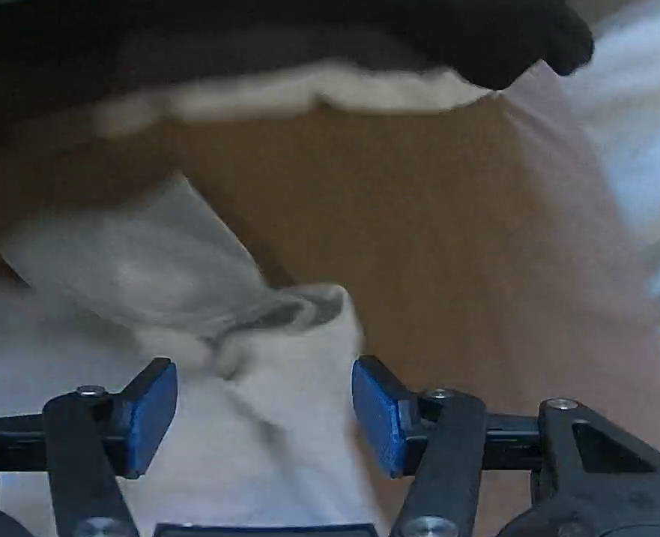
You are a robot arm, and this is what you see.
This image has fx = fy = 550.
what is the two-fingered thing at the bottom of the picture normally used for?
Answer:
it's a gripper, used for grabbing and holding objects.
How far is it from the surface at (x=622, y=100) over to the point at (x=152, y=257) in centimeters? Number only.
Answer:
59
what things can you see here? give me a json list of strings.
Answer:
["black gripper with blue pads", "crumpled pale cloth", "brown surface", "dark object along the top edge"]
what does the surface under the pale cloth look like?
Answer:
it's a flat brown surface that looks more pinkish toward the right side.
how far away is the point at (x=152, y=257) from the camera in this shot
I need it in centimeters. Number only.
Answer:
24
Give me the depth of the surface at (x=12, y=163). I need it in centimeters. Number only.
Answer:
22
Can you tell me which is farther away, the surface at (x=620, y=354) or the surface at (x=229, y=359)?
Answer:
surface at (x=620, y=354)
